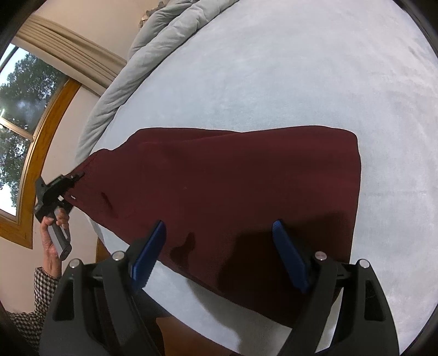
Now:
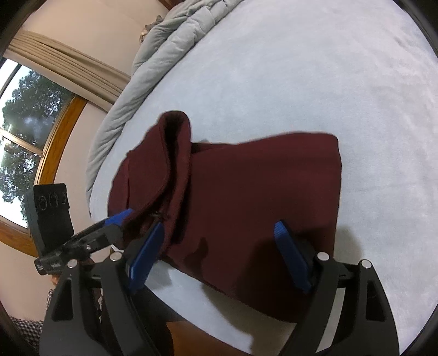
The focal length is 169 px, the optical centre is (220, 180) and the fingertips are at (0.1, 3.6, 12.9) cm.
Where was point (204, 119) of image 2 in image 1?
[205, 108]
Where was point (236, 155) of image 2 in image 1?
[243, 143]
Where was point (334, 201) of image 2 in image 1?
[353, 202]
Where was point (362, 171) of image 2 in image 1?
[377, 175]
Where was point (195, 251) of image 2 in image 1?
[182, 245]
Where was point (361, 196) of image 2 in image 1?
[376, 201]
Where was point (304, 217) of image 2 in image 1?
[319, 217]
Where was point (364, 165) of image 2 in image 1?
[380, 170]
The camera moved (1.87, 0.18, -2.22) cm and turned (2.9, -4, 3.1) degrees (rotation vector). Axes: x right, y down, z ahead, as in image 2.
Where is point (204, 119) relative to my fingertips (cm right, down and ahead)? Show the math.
In image 1: (205, 108)
Lens distortion: small
Corrected for the turn = (205, 108) rotated by (-2.9, 4, -3.1) degrees = (213, 119)
Disparity in x = 213 - 204 = 9 px, too small to triangulate
Depth ~ 30.2 cm
Right of the camera ~ -2.9 cm
Down from the camera ~ -11.4 cm
From the fingertips = (right, down, depth) - fingertips = (-2.9, -11.4, 30.2) - (0.1, 3.6, 12.9) = (-3.0, -15.0, 17.3) cm
Is that point where the fingertips would close? no
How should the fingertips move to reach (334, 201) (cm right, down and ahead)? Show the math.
In image 1: (353, 202)
Lens distortion: too large to triangulate
Depth ~ 11.9 cm
Right of the camera ~ 9.7 cm
Down from the camera ~ 1.8 cm
From the fingertips = (right, down, depth) - fingertips = (9.7, 1.8, 11.9) - (0.1, 3.6, 12.9) = (9.6, -1.8, -1.0) cm
Is that point where the fingertips would close? no
